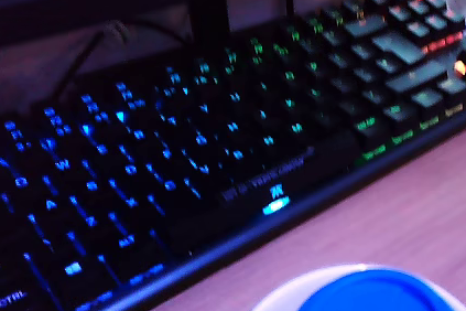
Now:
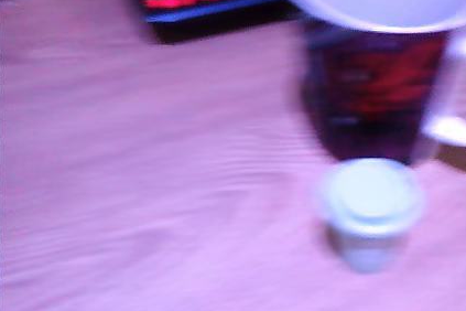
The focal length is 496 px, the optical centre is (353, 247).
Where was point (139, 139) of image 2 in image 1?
out of view
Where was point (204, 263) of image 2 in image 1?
out of view
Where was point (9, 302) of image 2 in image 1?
out of view
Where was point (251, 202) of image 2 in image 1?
out of view
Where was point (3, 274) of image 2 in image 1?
out of view
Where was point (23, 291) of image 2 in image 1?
out of view
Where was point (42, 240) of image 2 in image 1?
out of view
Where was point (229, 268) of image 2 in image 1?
out of view
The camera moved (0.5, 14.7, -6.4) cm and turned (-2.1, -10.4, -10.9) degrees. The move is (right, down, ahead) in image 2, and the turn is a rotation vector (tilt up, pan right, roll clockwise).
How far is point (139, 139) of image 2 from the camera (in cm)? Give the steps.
In image 1: out of view, so can't triangulate
Depth: about 25.5 cm
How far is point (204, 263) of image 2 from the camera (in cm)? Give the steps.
In image 1: out of view, so can't triangulate
Depth: about 21.3 cm
